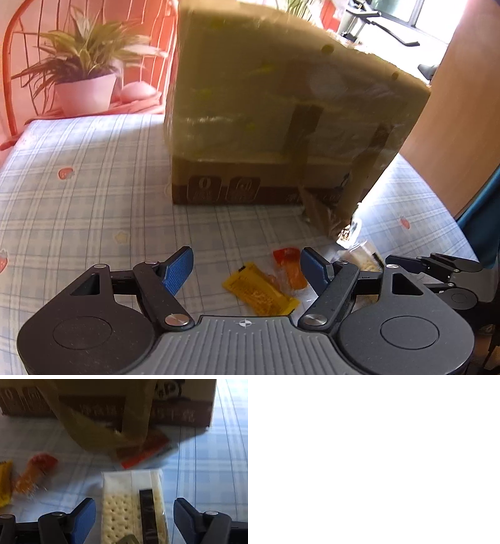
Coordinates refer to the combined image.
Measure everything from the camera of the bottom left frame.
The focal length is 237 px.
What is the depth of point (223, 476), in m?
0.201
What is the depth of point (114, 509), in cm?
13.8
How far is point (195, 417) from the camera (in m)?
0.239
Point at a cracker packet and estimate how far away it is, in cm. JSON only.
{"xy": [135, 512], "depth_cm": 13.4}
